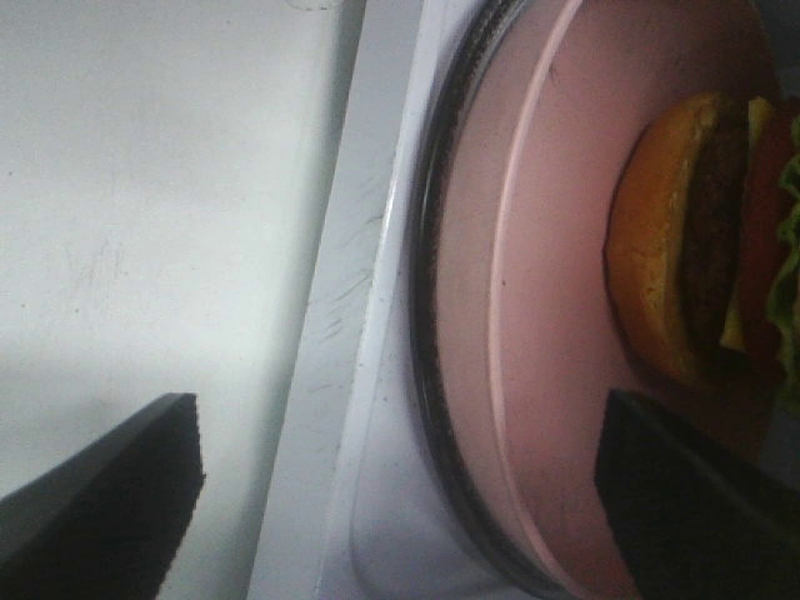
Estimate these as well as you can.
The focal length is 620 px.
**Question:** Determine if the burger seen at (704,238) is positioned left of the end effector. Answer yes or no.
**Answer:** no

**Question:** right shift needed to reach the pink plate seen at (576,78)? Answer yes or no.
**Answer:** yes

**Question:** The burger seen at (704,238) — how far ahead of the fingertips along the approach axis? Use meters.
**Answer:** Looks like 0.081 m.

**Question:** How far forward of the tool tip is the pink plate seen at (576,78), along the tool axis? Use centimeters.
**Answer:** Roughly 10.1 cm.

